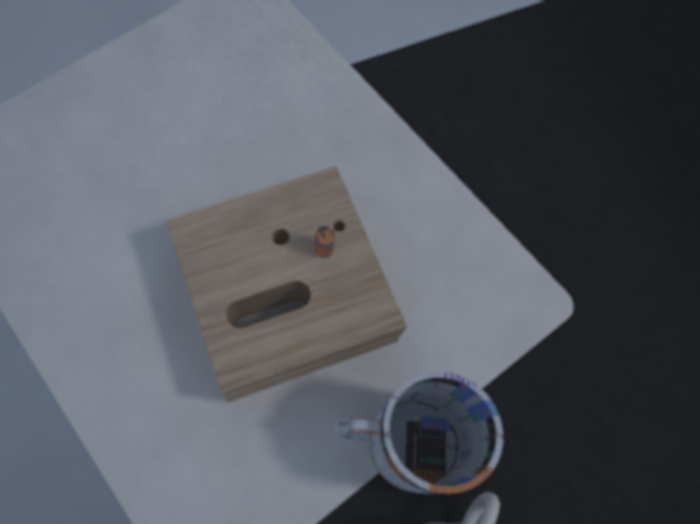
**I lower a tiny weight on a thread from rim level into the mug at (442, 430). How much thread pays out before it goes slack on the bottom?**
about 4.1 inches

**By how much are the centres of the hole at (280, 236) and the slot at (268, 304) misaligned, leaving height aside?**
about 2.4 inches

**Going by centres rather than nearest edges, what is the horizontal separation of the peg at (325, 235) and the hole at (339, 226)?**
about 1.0 inches

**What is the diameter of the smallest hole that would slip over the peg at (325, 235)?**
about 0.6 inches

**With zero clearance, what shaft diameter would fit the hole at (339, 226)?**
about 0.4 inches

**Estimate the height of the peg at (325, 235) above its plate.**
about 1.2 inches

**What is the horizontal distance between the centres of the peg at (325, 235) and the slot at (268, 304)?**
about 2.7 inches

